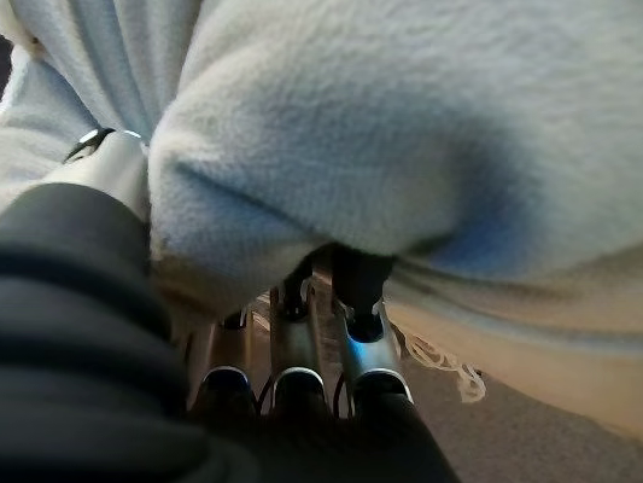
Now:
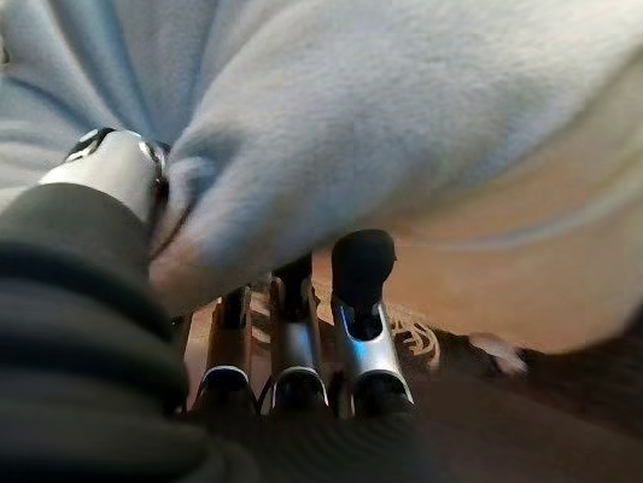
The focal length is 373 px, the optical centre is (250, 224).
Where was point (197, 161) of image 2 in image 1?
moved
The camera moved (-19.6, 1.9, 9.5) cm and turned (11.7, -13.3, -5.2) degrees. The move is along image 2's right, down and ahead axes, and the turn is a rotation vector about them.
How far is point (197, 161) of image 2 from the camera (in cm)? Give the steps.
In image 1: it moved, so can't triangulate
Depth by eye ≈ 7.5 cm
